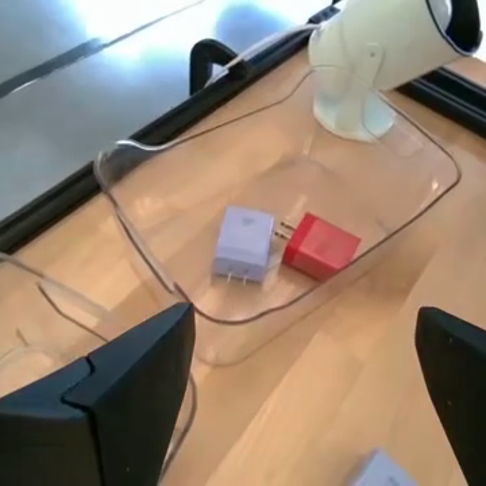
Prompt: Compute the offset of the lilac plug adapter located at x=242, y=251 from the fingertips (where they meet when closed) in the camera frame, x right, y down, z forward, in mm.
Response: [-28, -16, 259]

